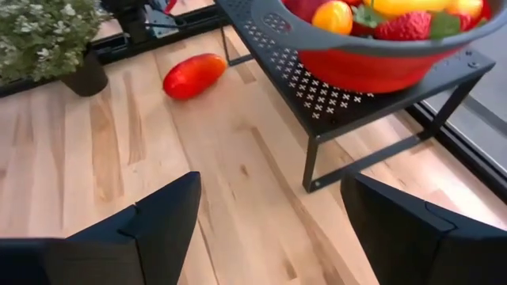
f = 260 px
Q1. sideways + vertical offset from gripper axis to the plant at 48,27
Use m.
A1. left 0.298, up 0.079

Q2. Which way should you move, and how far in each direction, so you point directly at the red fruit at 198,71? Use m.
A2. left 0.103, up 0.011

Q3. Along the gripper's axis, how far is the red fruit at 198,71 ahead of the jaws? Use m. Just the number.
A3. 0.360

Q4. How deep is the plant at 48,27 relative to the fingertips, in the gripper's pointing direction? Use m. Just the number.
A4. 0.297

